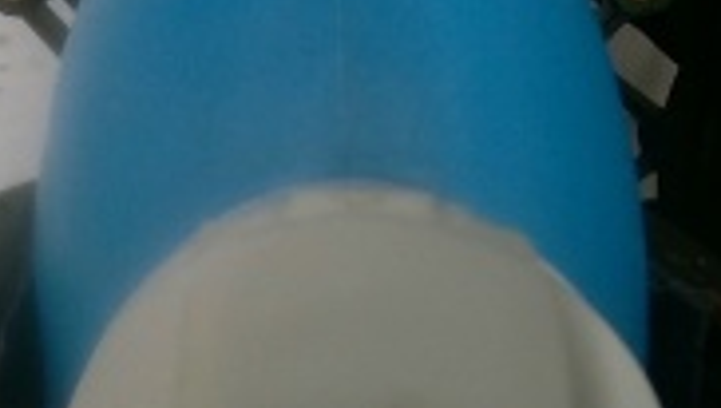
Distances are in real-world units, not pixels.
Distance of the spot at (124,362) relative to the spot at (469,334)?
~0.9 inches
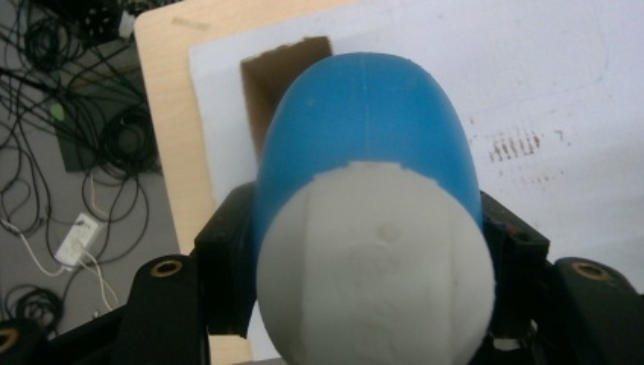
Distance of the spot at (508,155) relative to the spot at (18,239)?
~66.5 inches
